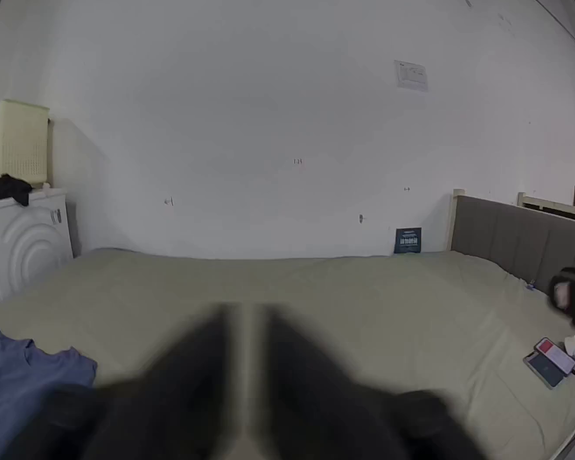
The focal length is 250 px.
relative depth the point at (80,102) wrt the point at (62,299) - 14.1 inches
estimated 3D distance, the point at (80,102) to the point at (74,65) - 10.8 inches
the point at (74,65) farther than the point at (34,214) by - 5.8 inches
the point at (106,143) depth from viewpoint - 39.5 inches
